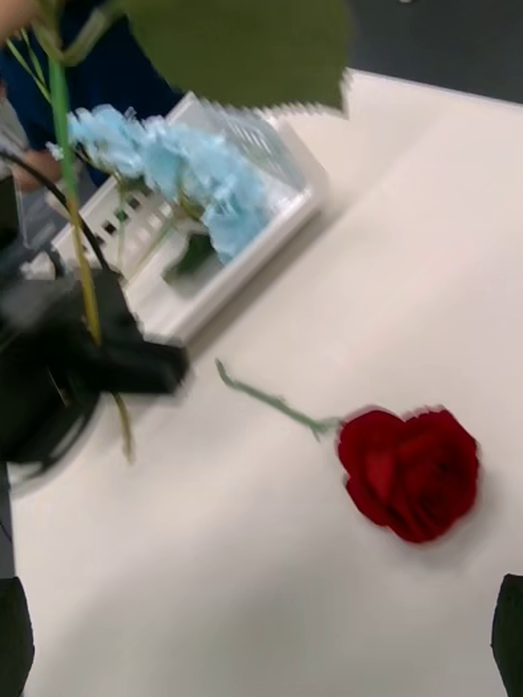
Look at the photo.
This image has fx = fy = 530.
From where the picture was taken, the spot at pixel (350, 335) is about 47 centimeters away.
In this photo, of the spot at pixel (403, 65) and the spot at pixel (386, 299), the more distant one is the spot at pixel (403, 65).
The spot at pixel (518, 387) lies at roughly 36 centimeters from the camera.
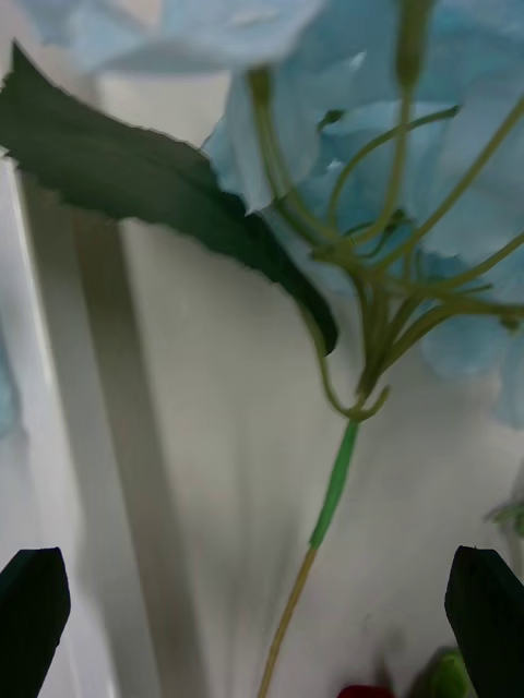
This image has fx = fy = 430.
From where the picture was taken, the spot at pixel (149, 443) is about 16 centimeters away.
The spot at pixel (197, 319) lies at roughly 16 centimeters from the camera.
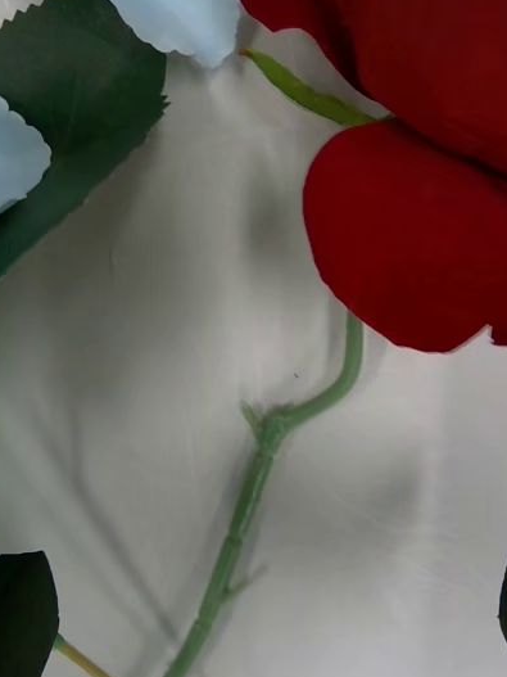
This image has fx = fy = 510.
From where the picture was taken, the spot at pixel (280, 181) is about 11 centimeters away.
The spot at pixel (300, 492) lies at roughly 15 centimeters from the camera.
